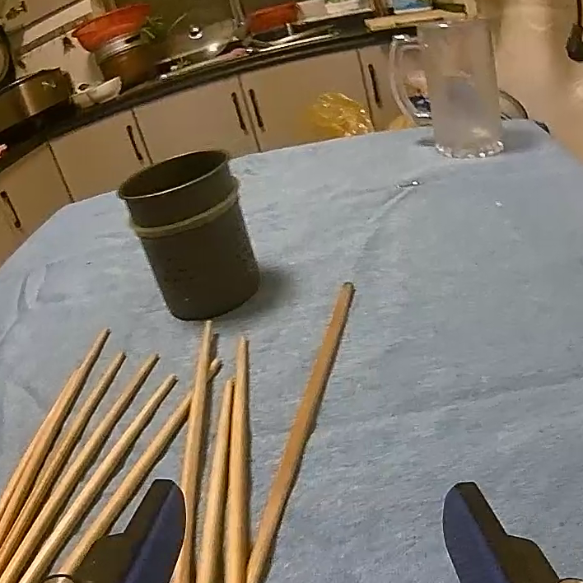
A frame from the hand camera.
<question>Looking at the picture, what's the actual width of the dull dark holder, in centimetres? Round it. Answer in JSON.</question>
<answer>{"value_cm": 7}</answer>
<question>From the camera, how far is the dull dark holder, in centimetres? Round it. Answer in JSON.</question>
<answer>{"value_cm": 31}</answer>
